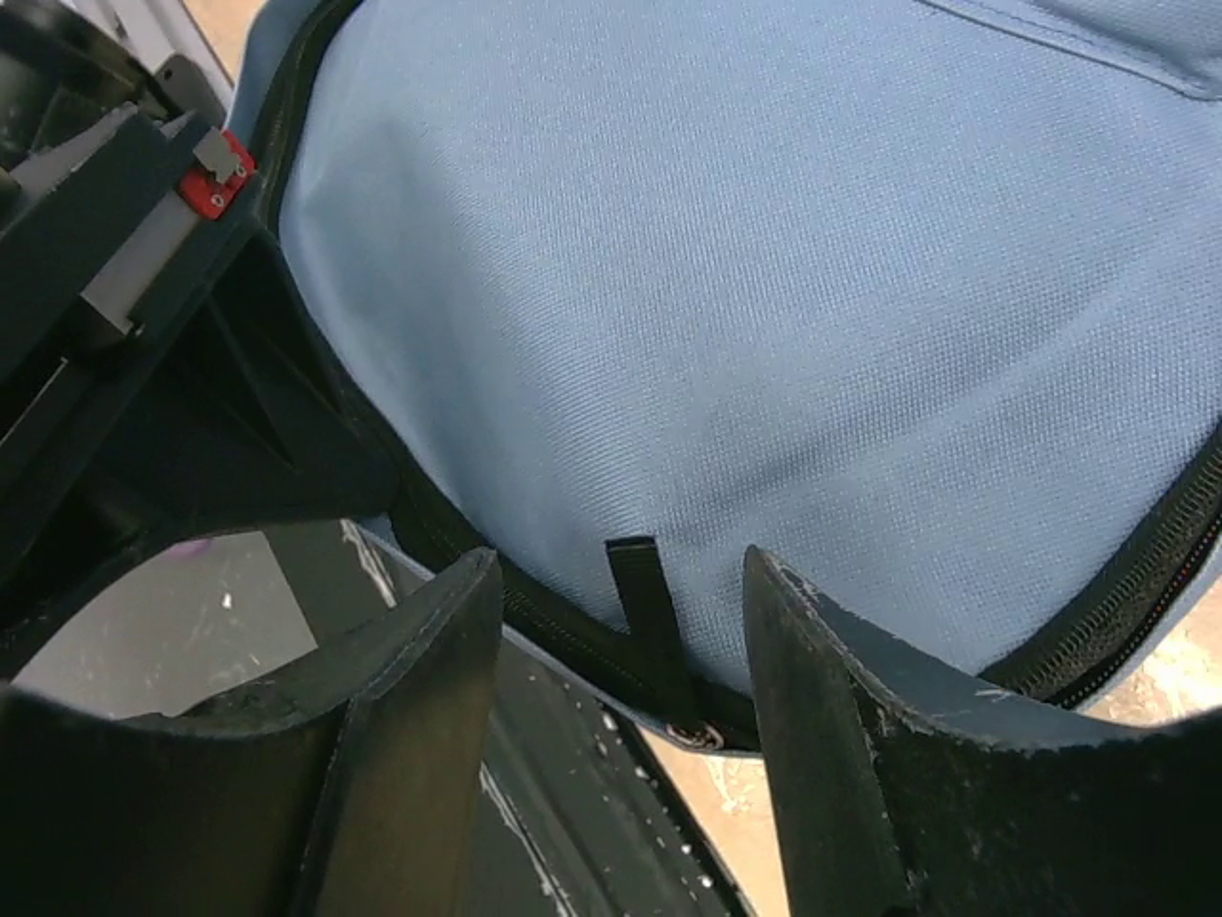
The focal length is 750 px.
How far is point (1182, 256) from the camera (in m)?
0.151
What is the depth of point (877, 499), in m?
0.162
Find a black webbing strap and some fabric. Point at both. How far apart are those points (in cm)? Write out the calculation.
Black webbing strap: at (634, 558), depth ≈ 17.0 cm
Fabric: at (829, 285), depth ≈ 16.6 cm
Offset in the image plane ≈ 7.4 cm
Depth offset = 17.0 - 16.6 = 0.4 cm
Total distance = sqrt(offset in the image plane^2 + depth offset^2) = sqrt(7.4^2 + 0.4^2) = 7.4 cm
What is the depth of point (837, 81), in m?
0.170
